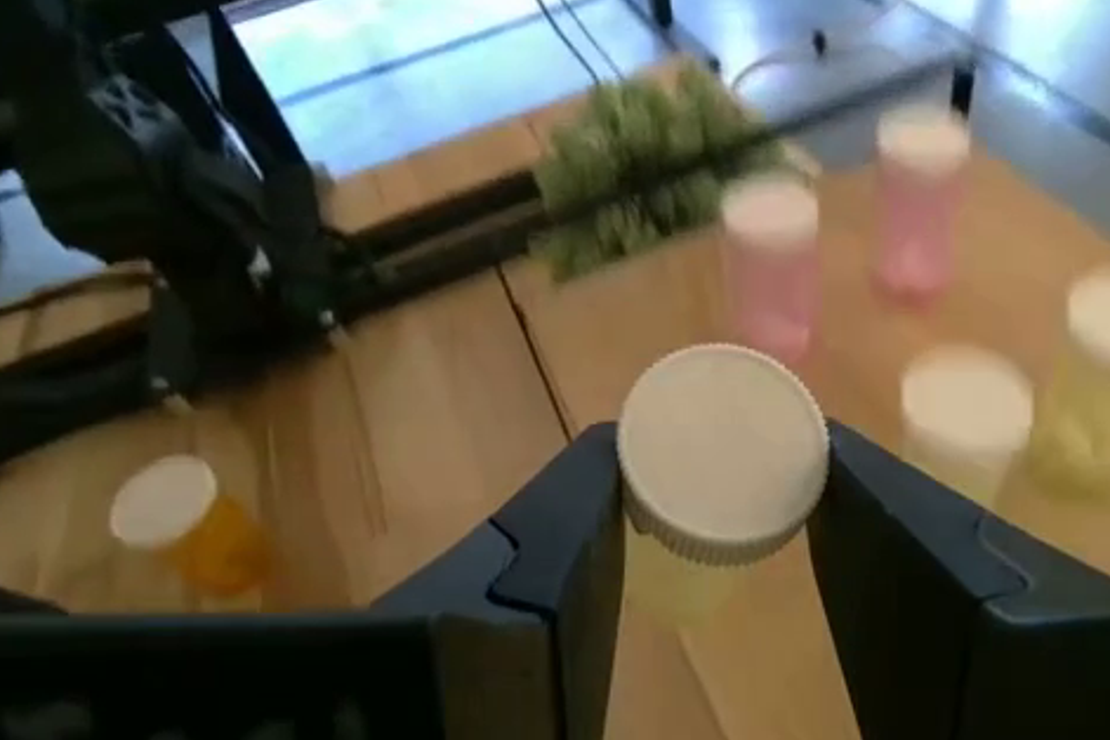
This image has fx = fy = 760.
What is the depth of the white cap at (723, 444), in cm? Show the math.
True span ≈ 2.7 cm
Edges: (723, 345), (723, 564)
Span in pixels = 564 − 345 = 219 px
Depth = focal length × true span ÷ span in pixels = 760 × 2.7 ÷ 219 = 9.4 cm
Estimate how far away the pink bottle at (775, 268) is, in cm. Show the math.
True span ≈ 2.6 cm
Edges: (727, 268), (816, 268)
Span in pixels = 816 − 727 = 89 px
Depth = focal length × true span ÷ span in pixels = 760 × 2.6 ÷ 89 = 22.2 cm
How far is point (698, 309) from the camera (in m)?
0.272
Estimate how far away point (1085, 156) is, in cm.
180.2
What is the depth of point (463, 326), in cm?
49.6
